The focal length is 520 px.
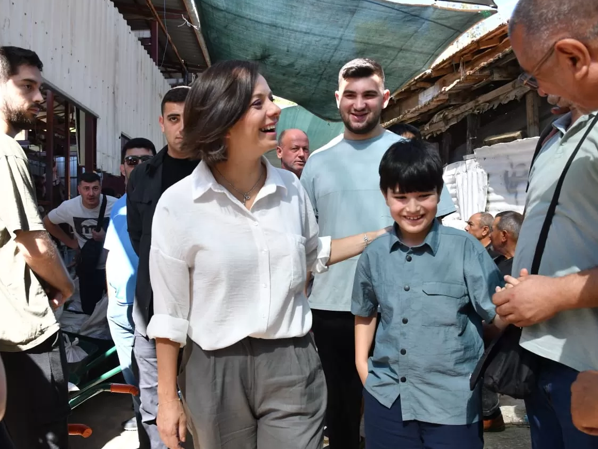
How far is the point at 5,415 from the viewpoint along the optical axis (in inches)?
84.8

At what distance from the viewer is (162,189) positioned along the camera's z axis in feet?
9.13

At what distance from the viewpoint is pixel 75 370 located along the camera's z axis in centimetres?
379

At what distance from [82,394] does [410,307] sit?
2.49m

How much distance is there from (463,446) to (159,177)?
6.44ft

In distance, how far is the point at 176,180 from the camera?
2.83 m

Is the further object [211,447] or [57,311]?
[57,311]

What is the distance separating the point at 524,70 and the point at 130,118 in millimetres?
9157

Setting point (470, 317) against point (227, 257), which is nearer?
point (227, 257)

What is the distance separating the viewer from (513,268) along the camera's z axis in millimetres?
1800

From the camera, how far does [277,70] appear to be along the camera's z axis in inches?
284

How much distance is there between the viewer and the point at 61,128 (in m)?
9.48

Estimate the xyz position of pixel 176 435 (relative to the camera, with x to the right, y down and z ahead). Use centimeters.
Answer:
(-42, 72, 177)

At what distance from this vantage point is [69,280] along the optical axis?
91.8 inches

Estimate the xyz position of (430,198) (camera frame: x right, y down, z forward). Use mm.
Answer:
(553, -107, 2209)

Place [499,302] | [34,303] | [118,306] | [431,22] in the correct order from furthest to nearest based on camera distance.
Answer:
[431,22]
[118,306]
[34,303]
[499,302]

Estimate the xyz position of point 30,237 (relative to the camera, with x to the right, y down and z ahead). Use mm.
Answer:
(-1095, 52, 2094)

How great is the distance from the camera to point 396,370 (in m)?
2.13

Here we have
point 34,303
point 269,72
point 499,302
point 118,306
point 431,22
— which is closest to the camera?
point 499,302

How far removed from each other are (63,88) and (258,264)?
557cm

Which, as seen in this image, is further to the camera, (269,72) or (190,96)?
(269,72)

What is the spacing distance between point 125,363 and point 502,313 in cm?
266

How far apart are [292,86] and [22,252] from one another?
19.3 ft
